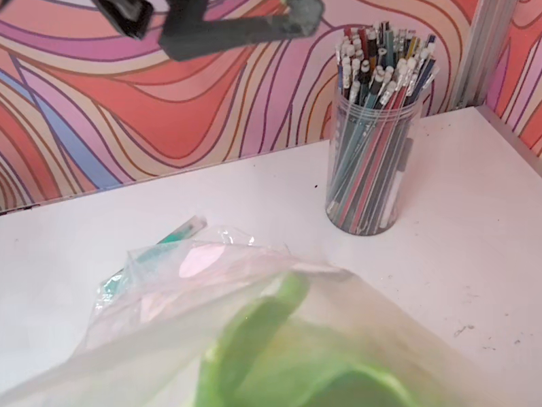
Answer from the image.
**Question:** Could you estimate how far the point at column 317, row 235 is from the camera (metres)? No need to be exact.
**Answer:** 0.52m.

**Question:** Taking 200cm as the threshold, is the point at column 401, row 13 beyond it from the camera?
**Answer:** No.

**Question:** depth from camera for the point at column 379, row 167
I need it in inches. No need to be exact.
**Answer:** 18in.

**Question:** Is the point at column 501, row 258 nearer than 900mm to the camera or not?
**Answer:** Yes.

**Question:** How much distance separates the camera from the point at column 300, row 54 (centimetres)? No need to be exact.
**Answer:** 62cm.

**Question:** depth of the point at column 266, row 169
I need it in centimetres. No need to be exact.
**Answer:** 60cm.

